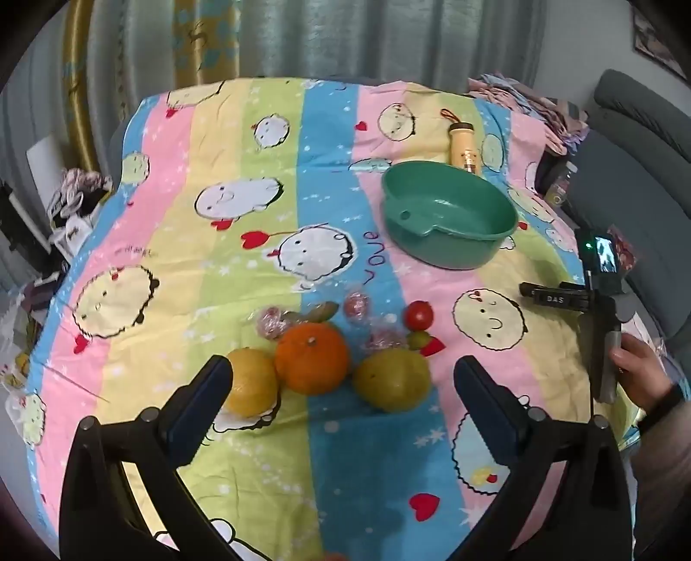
Prompt: What's the range from the camera to the orange located at 313,358?
Response: 200 mm

Prompt: Next, the distance between pixel 204,219 and the orange located at 313,358.
Response: 322 mm

Prompt: Is the green basin located at 449,215 less than 670 mm from the camera?
Response: Yes

Prompt: Tell me how far into the scene pixel 391,248 sits, measured from the camera.
Response: 365 mm

Prompt: closer one? pixel 385,470 / pixel 482,289
Response: Pixel 385,470

Prompt: From the camera's point of view, is pixel 473,258 or pixel 204,219 farther away?
Response: Pixel 204,219

Prompt: Work out which of pixel 368,374 and pixel 125,259 is closer to the camera.
Response: Pixel 368,374

